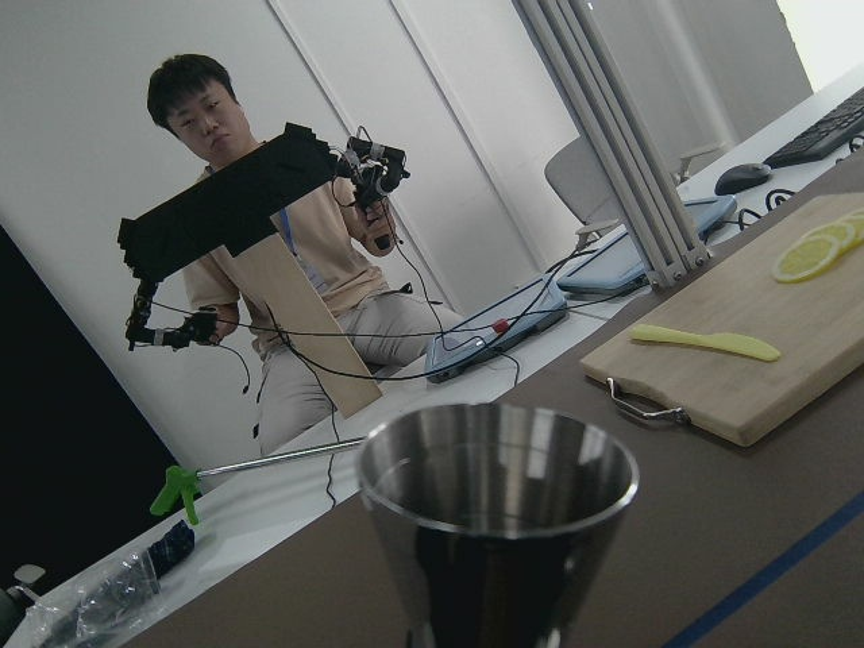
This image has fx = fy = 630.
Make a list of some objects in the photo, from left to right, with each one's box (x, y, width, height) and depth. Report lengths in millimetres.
clear plastic bag: [27, 551, 134, 97], 906 mm
green reacher grabber: [150, 437, 216, 88], 1168 mm
blue plastic case: [425, 274, 142, 109], 1181 mm
blue plastic case: [556, 196, 181, 98], 1124 mm
wooden cutting board: [580, 193, 284, 254], 471 mm
yellow plastic knife: [629, 324, 153, 38], 500 mm
black computer mouse: [714, 163, 58, 33], 1240 mm
black keyboard: [764, 88, 100, 81], 1200 mm
lemon slice: [772, 234, 69, 48], 554 mm
lemon slice: [802, 220, 55, 34], 551 mm

